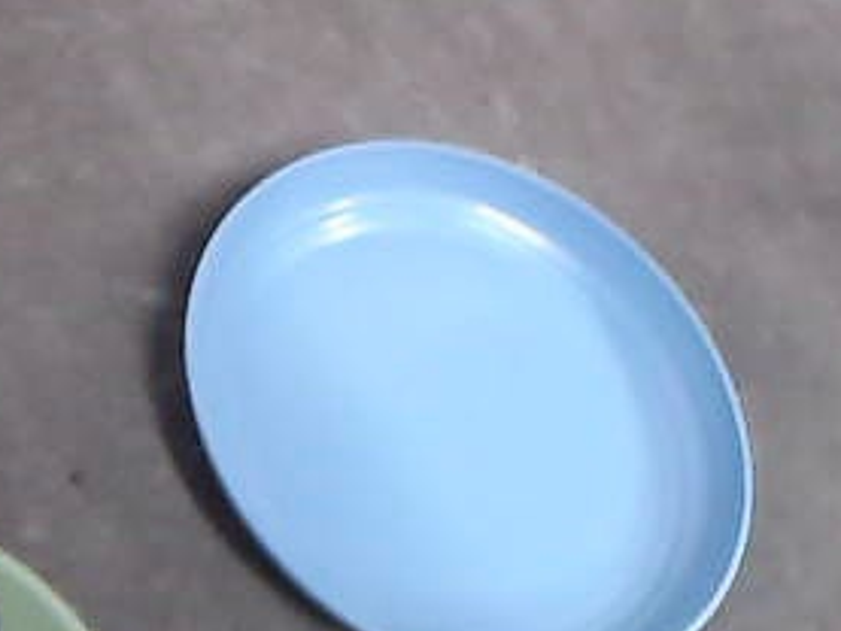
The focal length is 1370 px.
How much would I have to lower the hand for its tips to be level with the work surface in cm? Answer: To bring its tips level with the work surface, the hand must descend 25.6 cm.
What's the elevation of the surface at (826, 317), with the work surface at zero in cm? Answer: The surface at (826, 317) is 0.0 cm above the work surface.
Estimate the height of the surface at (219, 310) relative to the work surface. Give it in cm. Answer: The surface at (219, 310) is 1.6 cm above the work surface.
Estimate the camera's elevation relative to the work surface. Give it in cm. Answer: The camera is 35.8 cm above the work surface.
